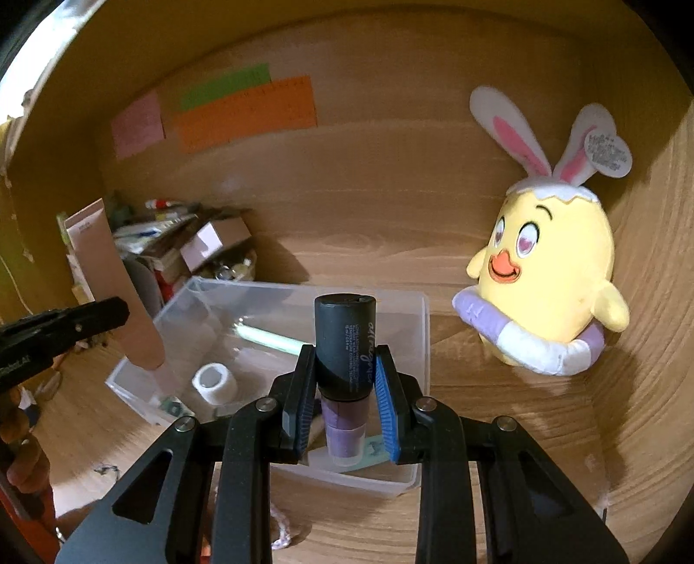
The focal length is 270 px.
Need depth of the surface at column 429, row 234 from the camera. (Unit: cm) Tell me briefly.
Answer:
I'd estimate 31.3 cm.
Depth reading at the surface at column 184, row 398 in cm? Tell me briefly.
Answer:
Roughly 23.8 cm.
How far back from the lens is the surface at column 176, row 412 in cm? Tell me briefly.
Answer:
Its depth is about 20.4 cm.
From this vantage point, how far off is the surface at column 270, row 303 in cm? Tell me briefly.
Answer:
Approximately 27.1 cm.
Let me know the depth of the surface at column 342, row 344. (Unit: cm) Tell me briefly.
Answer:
I'd say 10.5 cm.
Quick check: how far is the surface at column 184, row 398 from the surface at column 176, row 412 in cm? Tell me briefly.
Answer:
About 3.4 cm, straight-line.
